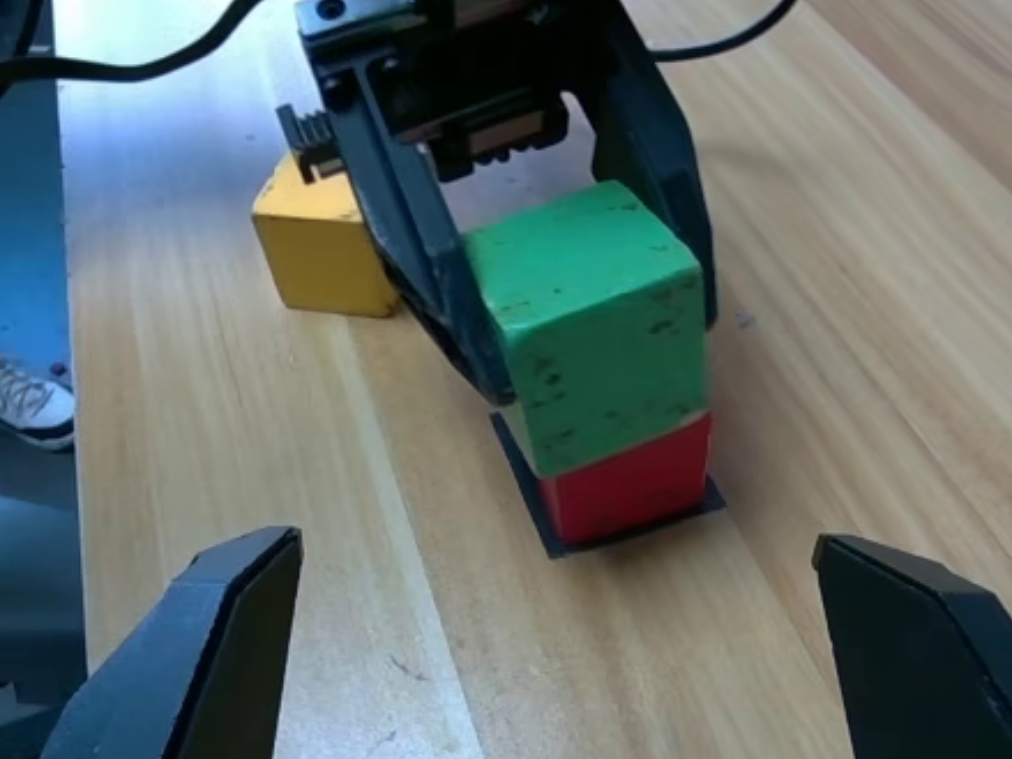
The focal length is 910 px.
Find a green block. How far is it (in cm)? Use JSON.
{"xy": [591, 287], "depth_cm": 17.5}
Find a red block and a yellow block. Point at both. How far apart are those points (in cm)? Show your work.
Red block: pixel (651, 483), depth ≈ 22.9 cm
Yellow block: pixel (323, 264), depth ≈ 28.9 cm
Offset across the image ≈ 11.7 cm
Depth offset = 28.9 − 22.9 = 6.0 cm
Distance = √(offset across the image² + depth offset²) = √(11.7² + 6.0²) = 13.1 cm
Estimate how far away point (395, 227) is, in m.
0.188
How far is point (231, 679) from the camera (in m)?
0.095
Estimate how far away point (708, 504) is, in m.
0.243
